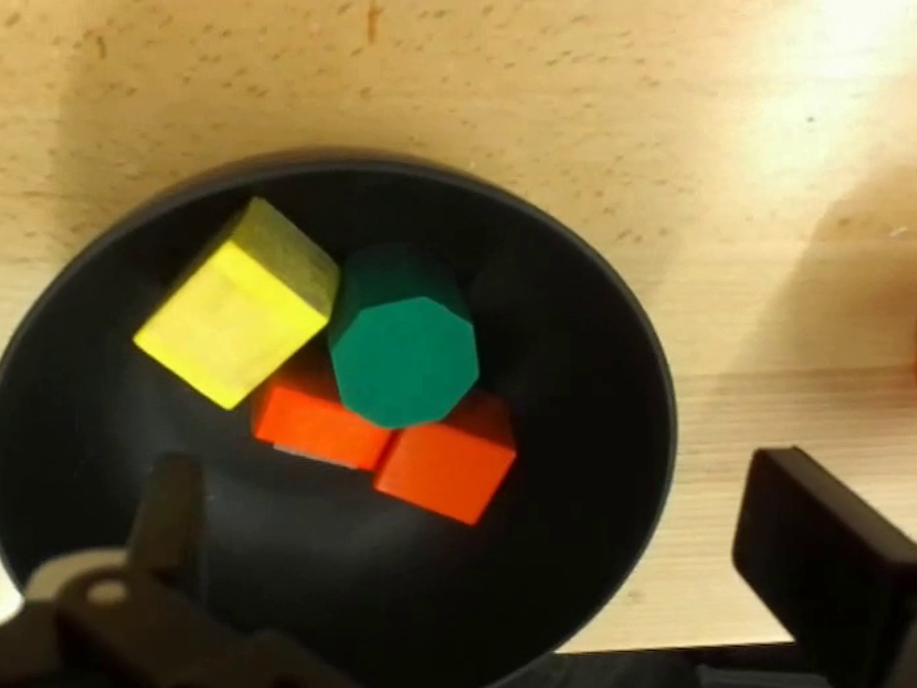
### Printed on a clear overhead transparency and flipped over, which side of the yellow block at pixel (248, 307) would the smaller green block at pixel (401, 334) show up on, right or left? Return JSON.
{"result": "left"}

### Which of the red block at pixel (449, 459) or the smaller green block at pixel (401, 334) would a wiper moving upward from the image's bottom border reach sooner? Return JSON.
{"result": "the red block"}

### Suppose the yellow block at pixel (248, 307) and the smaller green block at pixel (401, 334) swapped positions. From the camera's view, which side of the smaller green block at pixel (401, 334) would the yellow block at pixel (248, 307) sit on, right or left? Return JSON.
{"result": "right"}

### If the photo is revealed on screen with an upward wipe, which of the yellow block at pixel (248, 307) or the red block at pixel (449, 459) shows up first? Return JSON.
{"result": "the red block"}

